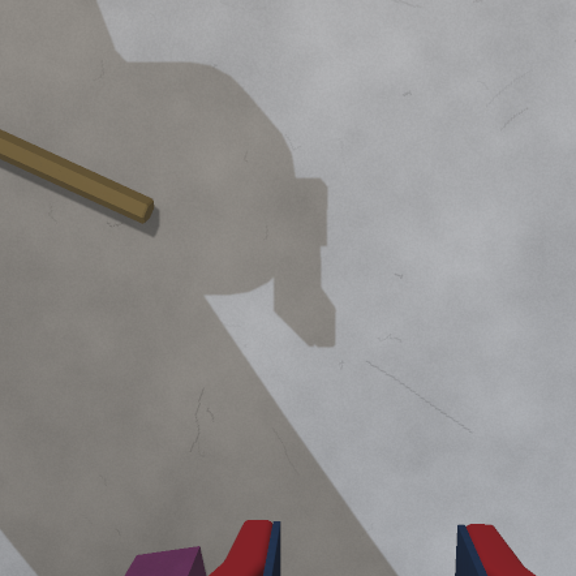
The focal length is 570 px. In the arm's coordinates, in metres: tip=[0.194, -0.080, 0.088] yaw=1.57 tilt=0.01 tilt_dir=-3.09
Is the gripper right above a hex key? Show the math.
Hex key: at (26, 159)
Going straight down, the gripper lands at: (353, 428)
Gap right in the picture ≈ -0.116 m
Gap up in the picture ≈ 0.098 m
Picture right, in the arm's axes = (cos(yaw), sin(yaw)) = (cos(1.57), sin(1.57)) = (0.001, 1.000)
Picture up, in the arm's axes = (-sin(yaw), cos(yaw)) = (-1.000, 0.001)
Move = gap right · picture right + gap up · picture up = -0.116 · (0.001, 1.000) + 0.098 · (-1.000, 0.001) = (-0.098, -0.116) m
New position = tip + move = (0.194, -0.080) + (-0.098, -0.116) = (0.096, -0.196) m
Distance to move = √((-0.098)² + (-0.116)²) = 0.152 m
Lined up (within 0.02 m)? 0.152 ≥ 0.02, so no
